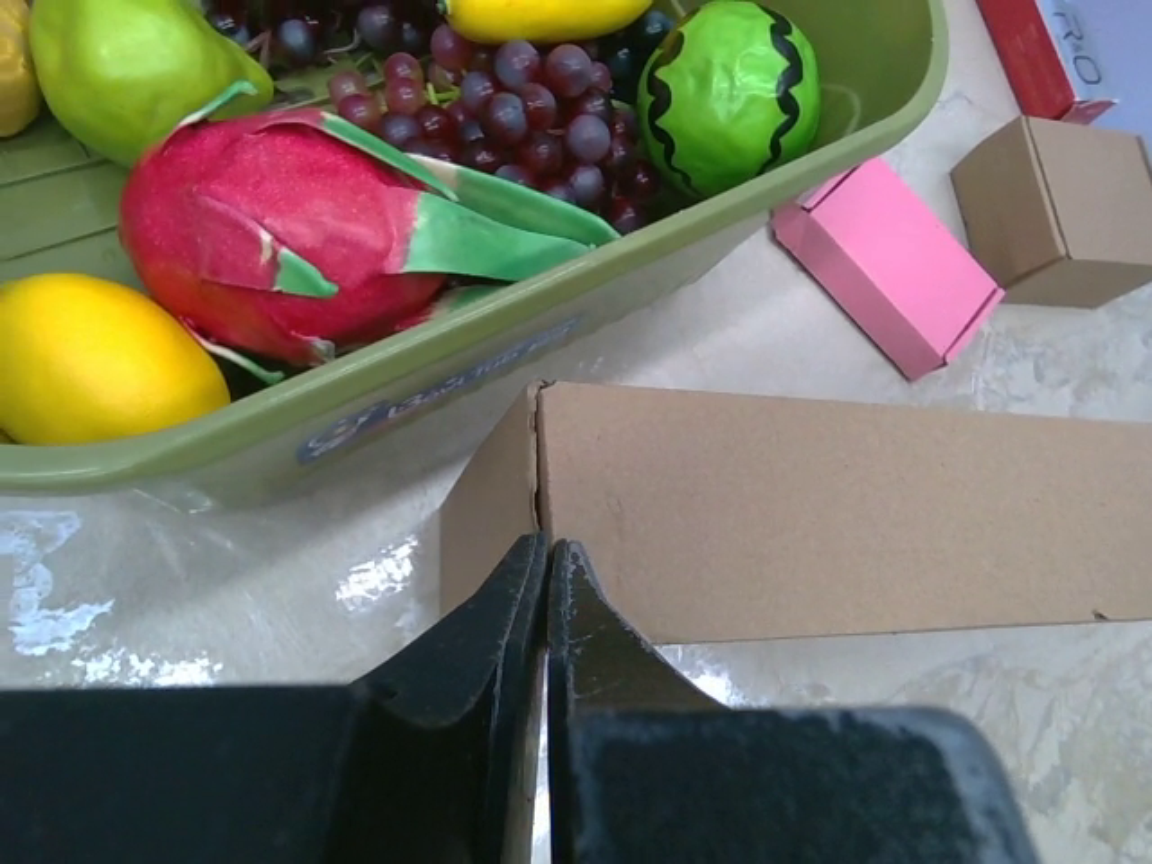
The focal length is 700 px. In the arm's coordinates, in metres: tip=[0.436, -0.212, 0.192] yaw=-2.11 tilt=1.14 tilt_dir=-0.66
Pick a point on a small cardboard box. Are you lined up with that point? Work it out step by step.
Small cardboard box: pixel (733, 517)
Spot straight below the gripper: (458, 600)
Offset right in the image ≈ 0.045 m
Offset up in the image ≈ 0.010 m
Image right, in the arm's axes = (cos(yaw), sin(yaw)) = (cos(-2.11), sin(-2.11)) = (-0.513, -0.858)
Image up, in the arm's axes = (-sin(yaw), cos(yaw)) = (0.858, -0.513)
Move = offset right * image right + offset up * image up = 0.045 * (-0.513, -0.858) + 0.010 * (0.858, -0.513) = (-0.015, -0.044) m
Goal = tip + move = (0.436, -0.212) + (-0.015, -0.044) = (0.421, -0.256) m
Distance to move = sqrt((-0.015)^2 + (-0.044)^2) = 0.046 m
Lined up (within 0.02 m)? 0.046 >= 0.02, so no
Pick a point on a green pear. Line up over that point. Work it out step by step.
Green pear: pixel (126, 67)
Spot straight below the gripper: (458, 600)
Offset right in the image ≈ -0.136 m
Offset up in the image ≈ 0.179 m
Image right, in the arm's axes = (cos(yaw), sin(yaw)) = (cos(-2.11), sin(-2.11)) = (-0.513, -0.858)
Image up, in the arm's axes = (-sin(yaw), cos(yaw)) = (0.858, -0.513)
Move = offset right * image right + offset up * image up = -0.136 * (-0.513, -0.858) + 0.179 * (0.858, -0.513) = (0.223, 0.025) m
Goal = tip + move = (0.436, -0.212) + (0.223, 0.025) = (0.659, -0.187) m
Distance to move = sqrt(0.223^2 + 0.025^2) = 0.224 m
Lined up already (within 0.02 m)? 0.224 >= 0.02, so no
